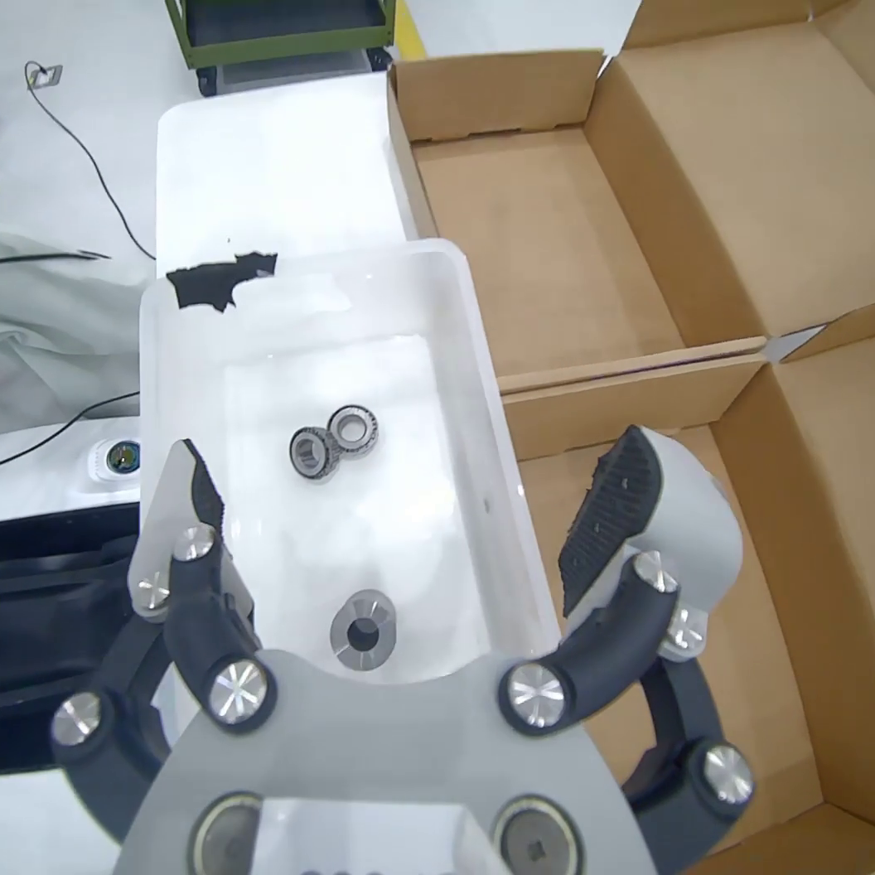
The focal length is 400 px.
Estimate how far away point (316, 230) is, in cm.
36.2
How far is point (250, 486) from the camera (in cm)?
29.5
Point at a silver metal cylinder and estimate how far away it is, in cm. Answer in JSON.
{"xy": [364, 627], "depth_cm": 22.3}
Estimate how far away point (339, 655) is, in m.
0.218
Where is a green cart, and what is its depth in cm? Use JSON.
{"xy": [217, 31], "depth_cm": 113.8}
